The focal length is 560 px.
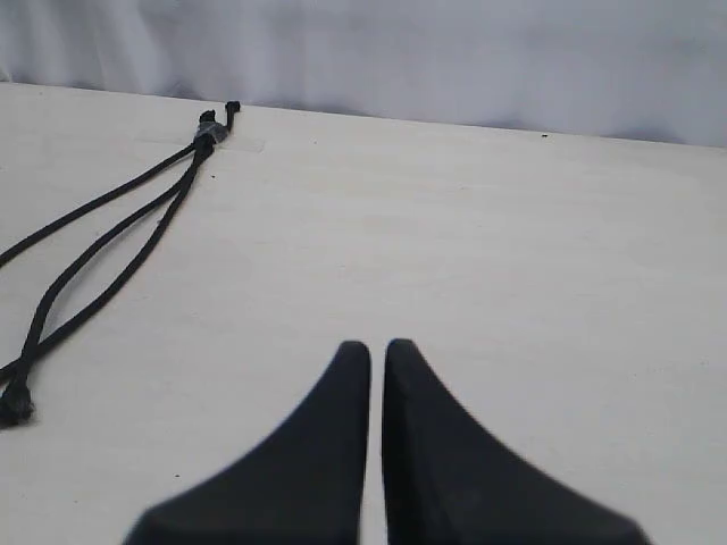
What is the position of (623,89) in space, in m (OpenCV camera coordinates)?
(0.303, -0.187, 0.656)

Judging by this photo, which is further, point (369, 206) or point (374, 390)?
point (369, 206)

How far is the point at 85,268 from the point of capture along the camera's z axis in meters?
0.431

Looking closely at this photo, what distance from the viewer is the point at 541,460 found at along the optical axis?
0.312 metres

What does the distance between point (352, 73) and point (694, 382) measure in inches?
19.37

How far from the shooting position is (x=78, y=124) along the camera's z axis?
642mm

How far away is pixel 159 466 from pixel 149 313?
125mm

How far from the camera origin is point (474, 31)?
2.089ft

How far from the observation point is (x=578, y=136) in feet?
2.257

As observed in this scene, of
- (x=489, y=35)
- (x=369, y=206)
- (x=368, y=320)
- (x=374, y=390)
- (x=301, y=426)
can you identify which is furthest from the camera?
(x=489, y=35)

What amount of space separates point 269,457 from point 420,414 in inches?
0.97

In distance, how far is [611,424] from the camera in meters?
0.336

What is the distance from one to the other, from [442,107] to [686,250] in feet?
1.065

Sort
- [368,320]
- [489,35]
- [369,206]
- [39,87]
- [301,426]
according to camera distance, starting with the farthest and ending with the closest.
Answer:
[39,87] > [489,35] > [369,206] > [368,320] > [301,426]

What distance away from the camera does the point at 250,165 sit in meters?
0.583

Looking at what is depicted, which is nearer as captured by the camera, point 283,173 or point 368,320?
point 368,320

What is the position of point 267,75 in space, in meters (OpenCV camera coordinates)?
(-0.117, -0.217, 0.698)

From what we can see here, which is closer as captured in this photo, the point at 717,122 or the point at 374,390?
the point at 374,390

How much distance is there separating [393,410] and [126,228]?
43.6 cm

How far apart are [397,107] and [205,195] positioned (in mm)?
288

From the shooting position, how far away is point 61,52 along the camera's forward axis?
71.3cm

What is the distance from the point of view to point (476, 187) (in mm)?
569

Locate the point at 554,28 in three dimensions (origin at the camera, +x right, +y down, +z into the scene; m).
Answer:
(0.213, -0.245, 0.625)
